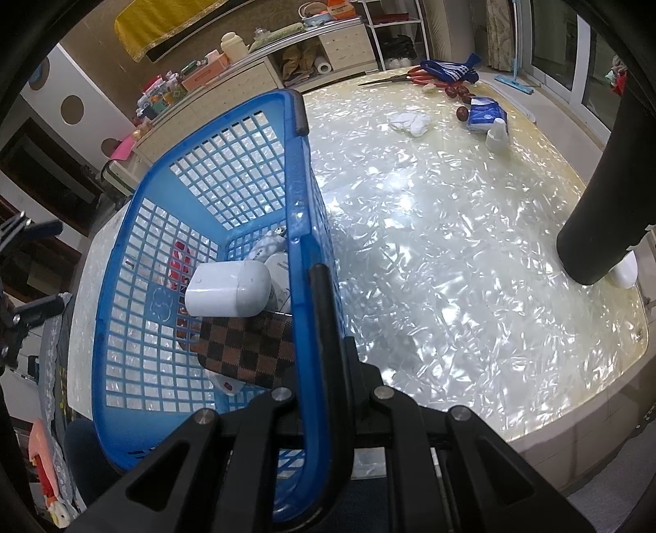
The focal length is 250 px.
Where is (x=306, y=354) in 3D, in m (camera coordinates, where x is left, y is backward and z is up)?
(0.007, -0.072, -0.022)

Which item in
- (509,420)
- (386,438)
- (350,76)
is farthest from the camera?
(350,76)

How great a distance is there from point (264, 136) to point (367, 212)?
0.124m

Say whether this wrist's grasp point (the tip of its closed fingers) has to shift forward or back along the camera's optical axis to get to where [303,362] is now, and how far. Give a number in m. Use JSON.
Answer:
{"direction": "back", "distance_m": 0.058}

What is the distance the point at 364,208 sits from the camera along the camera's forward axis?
0.247m

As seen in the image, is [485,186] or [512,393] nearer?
[512,393]

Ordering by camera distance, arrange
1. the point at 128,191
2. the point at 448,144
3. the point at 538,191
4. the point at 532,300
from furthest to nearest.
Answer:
the point at 128,191
the point at 448,144
the point at 538,191
the point at 532,300

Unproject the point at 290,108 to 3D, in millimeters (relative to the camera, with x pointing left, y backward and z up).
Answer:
(25, -130, 108)

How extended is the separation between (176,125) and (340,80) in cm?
114.0

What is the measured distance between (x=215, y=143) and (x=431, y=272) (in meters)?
0.225

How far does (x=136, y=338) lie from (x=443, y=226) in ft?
0.929

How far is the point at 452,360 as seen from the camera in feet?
0.552

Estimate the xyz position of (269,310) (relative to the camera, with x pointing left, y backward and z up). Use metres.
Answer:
(0.048, -0.193, -0.023)

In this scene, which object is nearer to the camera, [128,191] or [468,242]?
[468,242]

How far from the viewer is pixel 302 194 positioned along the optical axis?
3.72 inches

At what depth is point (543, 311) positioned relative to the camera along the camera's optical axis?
0.501ft

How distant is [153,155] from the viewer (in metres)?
1.382

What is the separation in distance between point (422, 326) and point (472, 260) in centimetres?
7.3

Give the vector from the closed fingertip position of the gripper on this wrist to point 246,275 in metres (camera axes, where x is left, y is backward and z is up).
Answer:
(0.062, -0.046, 0.040)

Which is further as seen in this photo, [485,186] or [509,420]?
[485,186]

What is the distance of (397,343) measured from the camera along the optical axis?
0.188m

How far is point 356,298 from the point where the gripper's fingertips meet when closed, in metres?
0.090

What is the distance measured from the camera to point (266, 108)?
166mm

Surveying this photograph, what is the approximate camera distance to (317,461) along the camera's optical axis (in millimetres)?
58

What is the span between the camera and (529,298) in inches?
6.37

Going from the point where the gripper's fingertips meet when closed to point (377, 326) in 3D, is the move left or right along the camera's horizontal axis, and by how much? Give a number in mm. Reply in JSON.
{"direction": "right", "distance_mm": 37}

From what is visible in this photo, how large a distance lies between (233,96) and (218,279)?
64.18 inches
